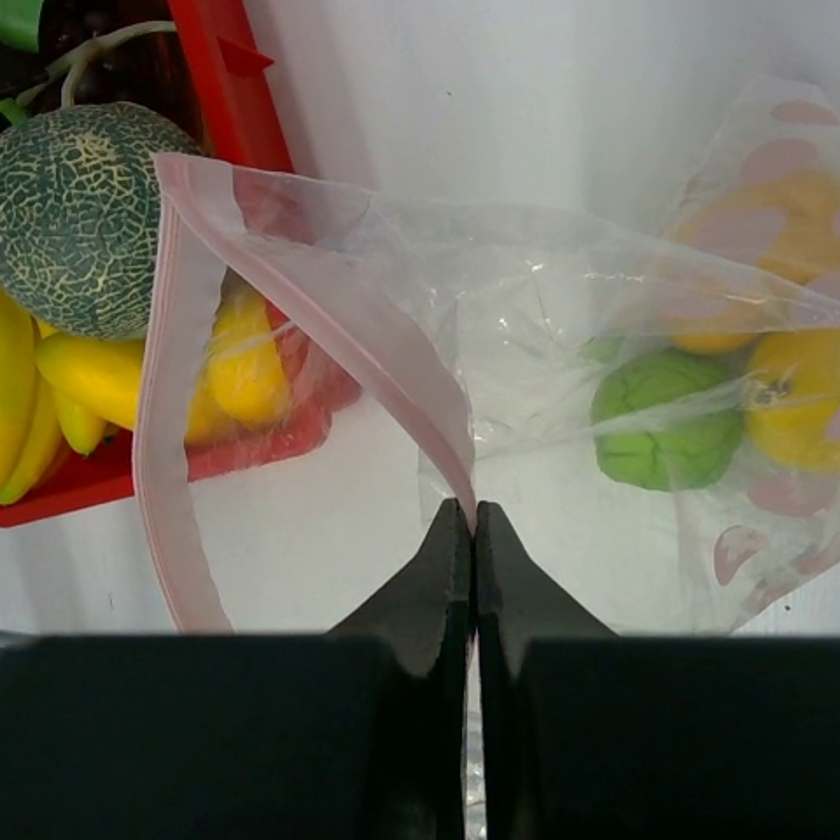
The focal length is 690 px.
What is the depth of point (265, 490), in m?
0.471
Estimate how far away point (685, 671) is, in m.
0.033
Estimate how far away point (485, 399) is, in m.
0.388
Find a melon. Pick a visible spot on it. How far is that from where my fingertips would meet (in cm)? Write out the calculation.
Where the fingertips would meet: pixel (473, 517), depth ≈ 14.9 cm
Melon: pixel (67, 191), depth ≈ 29.2 cm
Ahead = object depth - fingertip depth = 29.2 - 14.9 = 14.3 cm
Right of the fingertips ≈ -17.7 cm
Down from the fingertips ≈ -12.1 cm
Total distance = √(ahead² + right² + down²) = √(14.3² + (-17.7)² + (-12.1)²) = 25.8 cm
